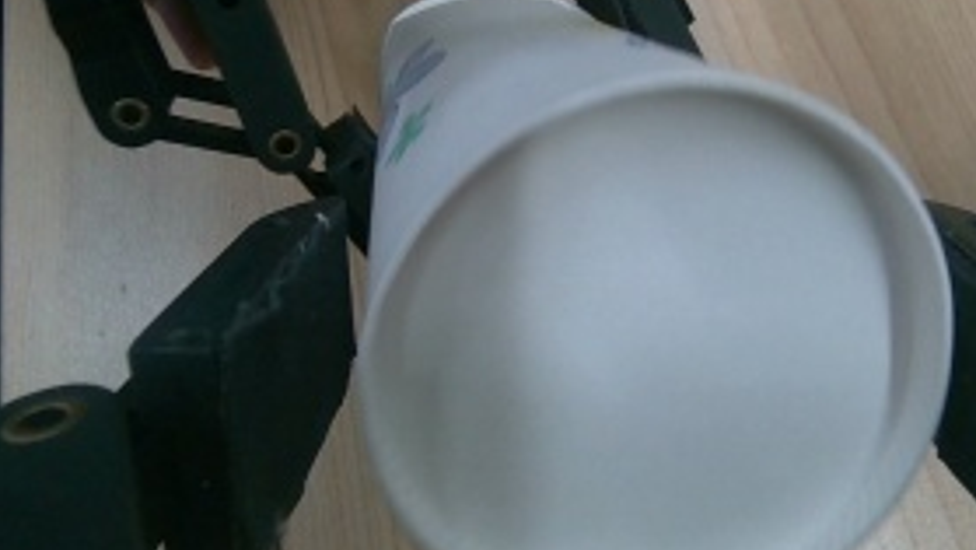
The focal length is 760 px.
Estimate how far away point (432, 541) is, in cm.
7.8
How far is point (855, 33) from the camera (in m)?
0.213
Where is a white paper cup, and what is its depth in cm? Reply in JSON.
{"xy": [655, 348], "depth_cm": 7.8}
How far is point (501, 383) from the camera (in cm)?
7.8
